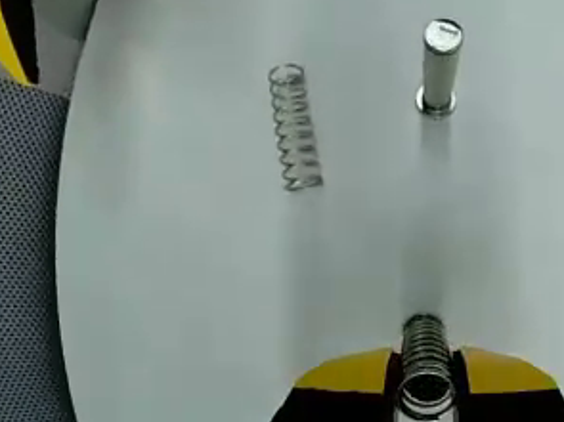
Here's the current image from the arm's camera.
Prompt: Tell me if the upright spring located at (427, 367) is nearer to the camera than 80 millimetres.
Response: No

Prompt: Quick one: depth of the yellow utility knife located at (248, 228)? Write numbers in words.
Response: No yellow utility knife in view

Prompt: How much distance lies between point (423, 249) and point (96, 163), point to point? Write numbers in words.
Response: One hundred seventy-two millimetres

